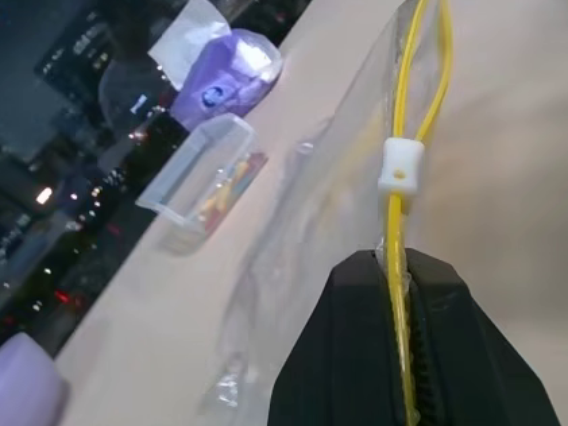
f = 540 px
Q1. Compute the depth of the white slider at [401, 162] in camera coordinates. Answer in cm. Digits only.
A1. 9.0

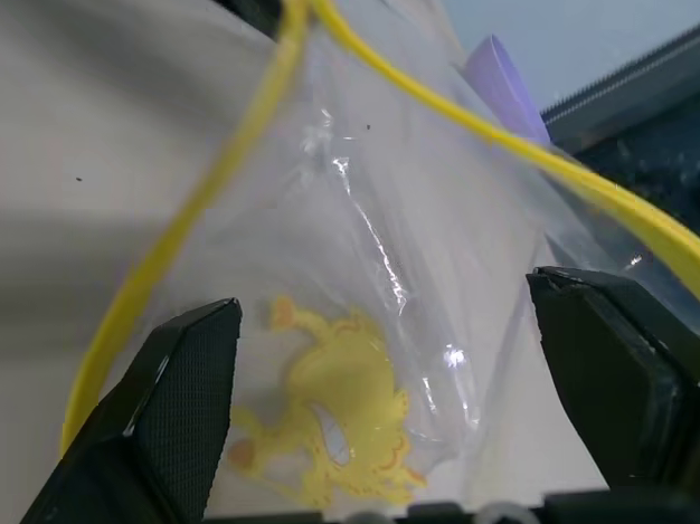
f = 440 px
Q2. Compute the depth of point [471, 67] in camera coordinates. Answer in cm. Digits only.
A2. 40.5

